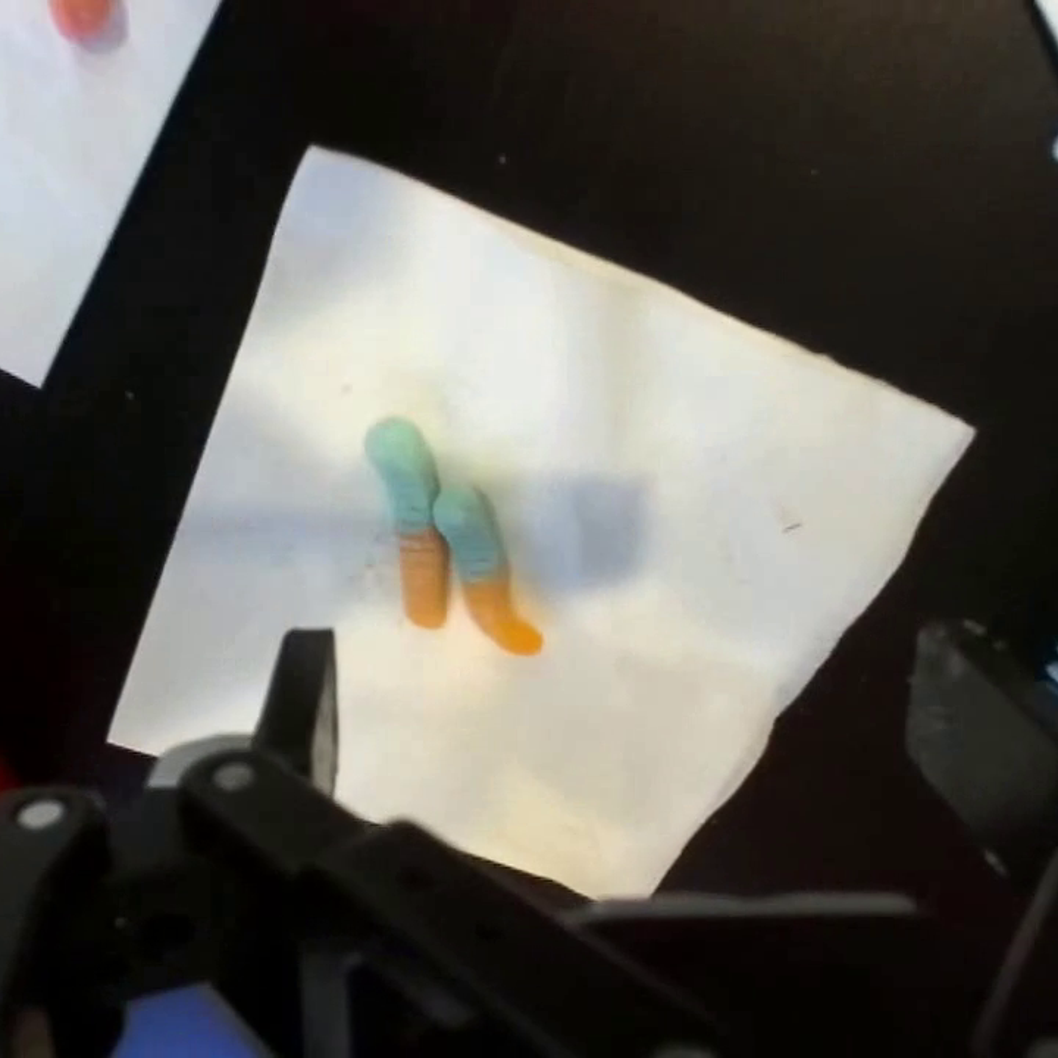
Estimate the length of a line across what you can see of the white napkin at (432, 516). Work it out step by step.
True size ≈ 16.7 cm
Edges: (209, 442), (831, 649)
Apparent size = √((831 − 209)² + (649 − 442)²) = 656 px
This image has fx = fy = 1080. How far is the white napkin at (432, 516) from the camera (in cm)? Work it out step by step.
Distance from the camera = focal length × true size / apparent size = 1080 × 16.7 / 656 = 27.5 cm
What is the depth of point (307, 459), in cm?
25.4
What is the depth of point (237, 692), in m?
0.288
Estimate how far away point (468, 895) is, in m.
0.088
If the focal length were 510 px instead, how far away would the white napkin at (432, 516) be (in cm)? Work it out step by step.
Distance from the camera = focal length × true size / apparent size = 510 × 16.7 / 656 = 13.0 cm
